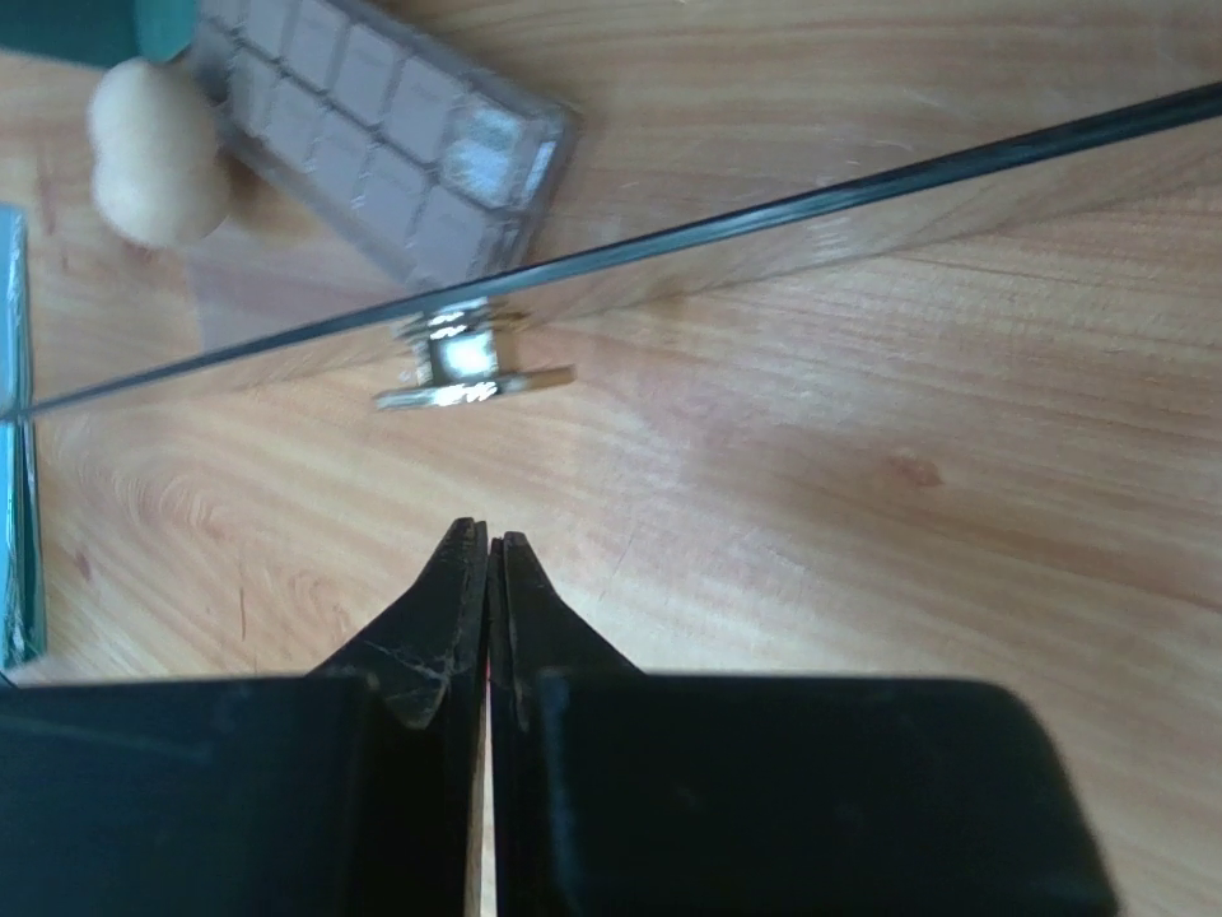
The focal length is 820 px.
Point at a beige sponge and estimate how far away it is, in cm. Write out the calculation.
Position in the image: (157, 178)
Opposite edges: (152, 63), (165, 248)
Size in pixels = sqrt((165 - 152)^2 + (248 - 63)^2) = 185 px
Actual size ≈ 5.0 cm
Depth = focal length * actual size / size in pixels = 820 * 5.0 / 185 = 22.2 cm
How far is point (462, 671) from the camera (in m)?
0.084
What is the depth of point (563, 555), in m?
0.204
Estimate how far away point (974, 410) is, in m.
0.141
